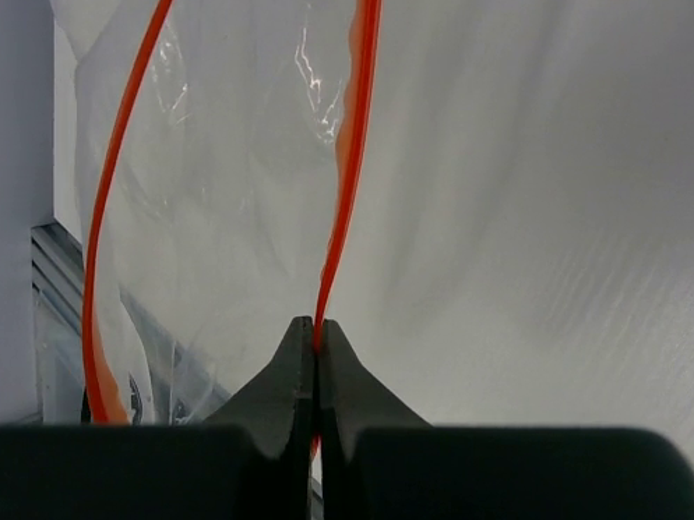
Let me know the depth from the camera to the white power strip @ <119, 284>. White power strip not visible.
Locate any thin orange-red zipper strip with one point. <353, 128>
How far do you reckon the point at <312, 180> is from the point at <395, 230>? 5.7 centimeters.
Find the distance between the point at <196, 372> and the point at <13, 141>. 29.8 centimeters.
